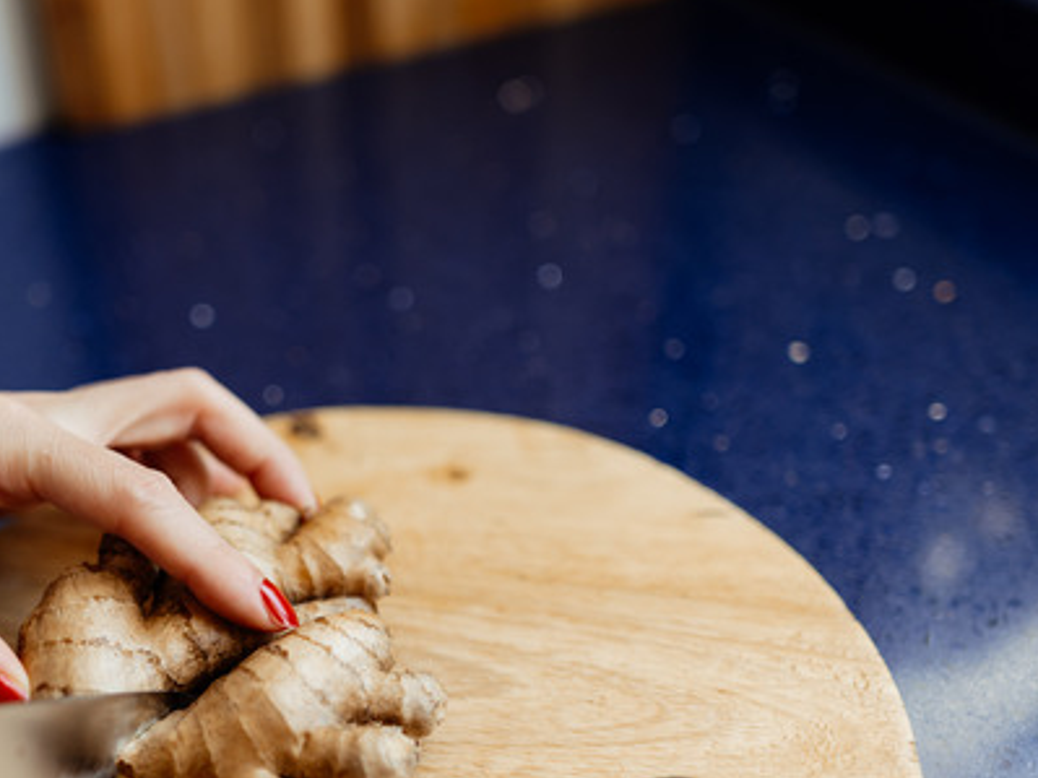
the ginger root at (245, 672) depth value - 34 centimetres
